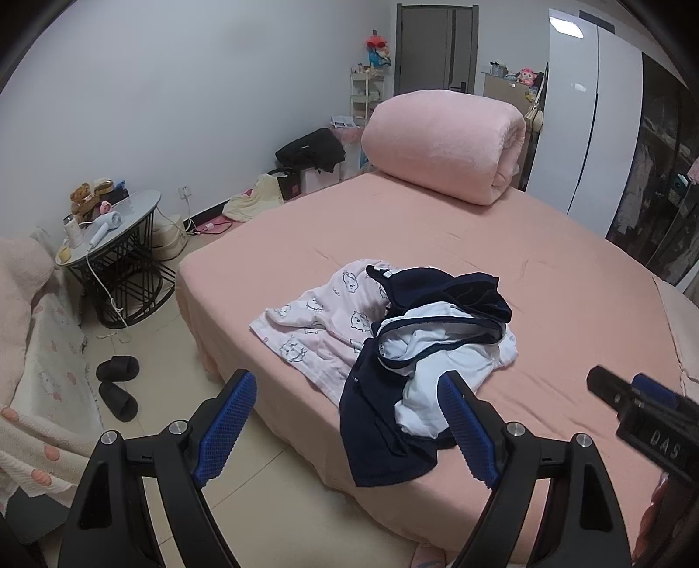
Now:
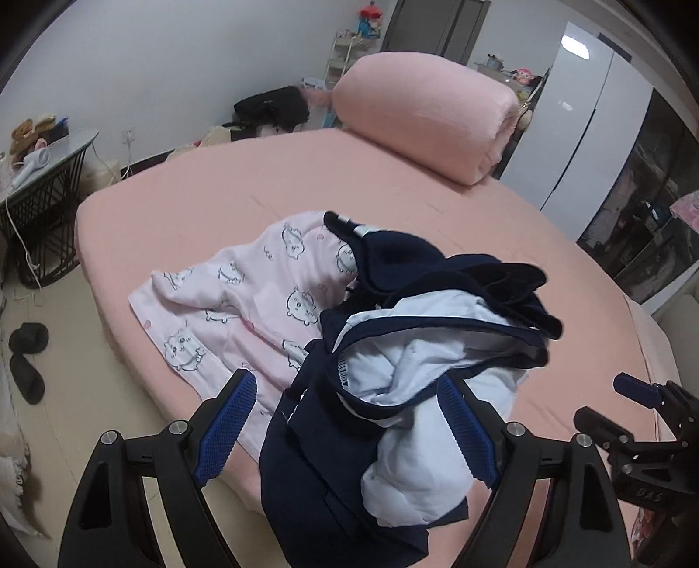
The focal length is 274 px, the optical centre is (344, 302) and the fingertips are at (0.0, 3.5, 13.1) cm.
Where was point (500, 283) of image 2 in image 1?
[466, 294]
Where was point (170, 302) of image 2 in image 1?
[280, 325]
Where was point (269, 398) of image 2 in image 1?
[344, 369]
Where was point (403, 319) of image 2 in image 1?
[409, 320]
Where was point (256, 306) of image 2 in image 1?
[333, 323]
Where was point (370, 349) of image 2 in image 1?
[394, 337]
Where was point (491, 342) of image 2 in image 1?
[464, 328]
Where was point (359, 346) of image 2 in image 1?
[388, 336]
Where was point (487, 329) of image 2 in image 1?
[457, 321]
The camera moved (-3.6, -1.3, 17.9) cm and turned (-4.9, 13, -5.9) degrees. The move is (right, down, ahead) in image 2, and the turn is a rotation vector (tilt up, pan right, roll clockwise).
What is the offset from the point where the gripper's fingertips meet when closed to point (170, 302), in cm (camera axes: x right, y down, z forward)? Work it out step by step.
Same point in image 1: (280, 325)
Lens distortion: too large to triangulate
Depth by eye ≈ 22.3 cm
Right of the camera ≈ -16.6 cm
Down from the camera ≈ 0.0 cm
Offset = (right, down, depth) − fingertips = (-16.6, 0.0, 22.3) − (0.0, 3.5, 13.1) = (-16.6, -3.5, 9.2) cm
Between the fingers? no
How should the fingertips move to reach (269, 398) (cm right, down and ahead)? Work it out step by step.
Same point in image 1: (344, 369)
Lens distortion: small
With the camera's turn undone = (344, 369) rotated by (4.9, -13, 5.9) degrees = (276, 343)
Shift in y = 343 − 398 = -55 px
Pixels from centre = 343 − 302 = 41 px
Depth = (focal length × move down − pixels from centre × move ahead) / shift = (274 × (-1.3) − 41 × 17.9) / (-55) = (-356.2 − 733.9) / (-55) = -1090.1 / (-55) = 19.8 cm
Right of the camera ≈ -5.8 cm
Down from the camera ≈ 7.5 cm
Offset = (right, down, depth) − fingertips = (-5.8, 7.5, 19.8) − (0.0, 3.5, 13.1) = (-5.8, 4.0, 6.7) cm
Between the fingers? no
